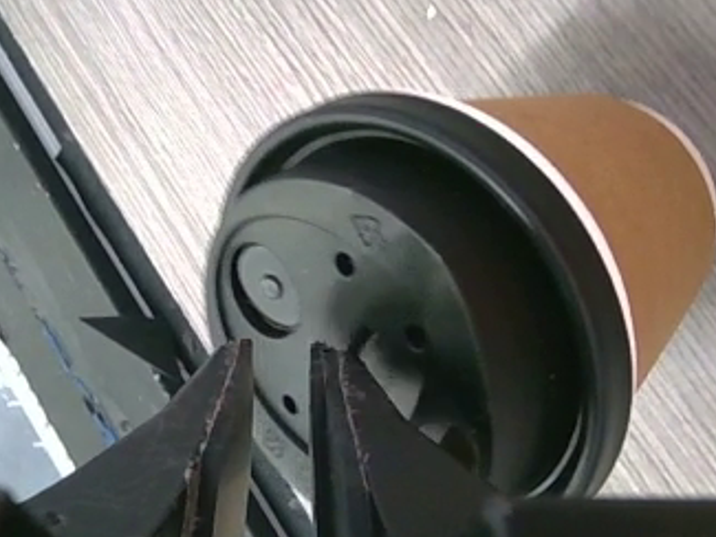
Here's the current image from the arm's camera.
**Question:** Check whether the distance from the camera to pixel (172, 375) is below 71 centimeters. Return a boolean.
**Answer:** True

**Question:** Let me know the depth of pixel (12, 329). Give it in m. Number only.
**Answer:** 0.449

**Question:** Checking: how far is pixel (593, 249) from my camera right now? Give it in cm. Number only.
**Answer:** 13.6

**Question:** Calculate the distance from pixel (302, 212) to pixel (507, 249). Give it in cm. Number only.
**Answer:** 3.4

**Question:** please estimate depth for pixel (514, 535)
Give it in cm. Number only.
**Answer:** 3.8

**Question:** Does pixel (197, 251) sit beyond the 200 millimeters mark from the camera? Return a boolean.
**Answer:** True

